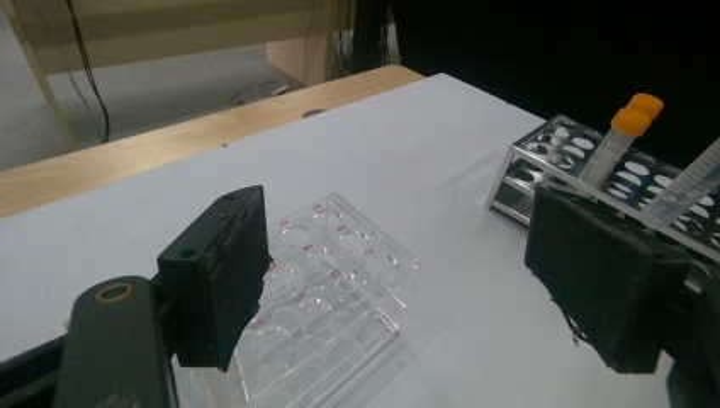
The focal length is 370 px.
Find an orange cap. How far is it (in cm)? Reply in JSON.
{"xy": [630, 121], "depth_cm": 25.1}
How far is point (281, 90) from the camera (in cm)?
201.4
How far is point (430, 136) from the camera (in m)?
0.46
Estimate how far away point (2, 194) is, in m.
0.34
